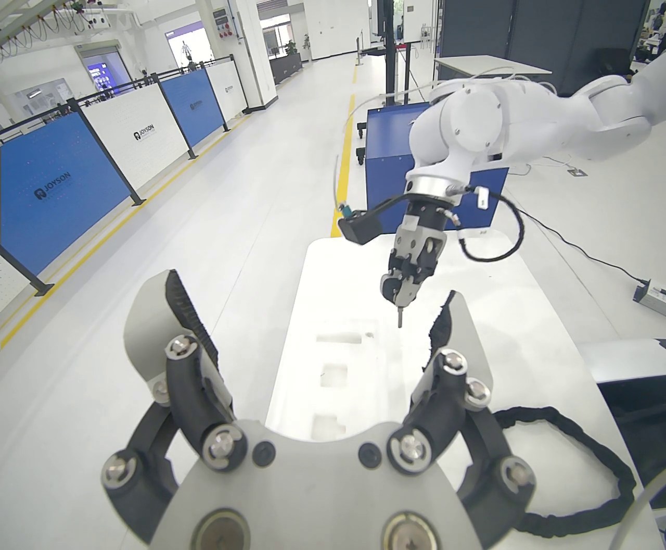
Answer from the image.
[request] The surface at column 53, row 171 is how far from the camera? Report lengths in meters. Number only.
[reply] 2.11
[request] Which is closer: the surface at column 210, row 138, the surface at column 74, row 351?
[reply] surface at column 74, row 351
[request] Is the surface at column 546, row 52 less than 1 m away from where the picture was taken? Return a boolean.
[reply] false
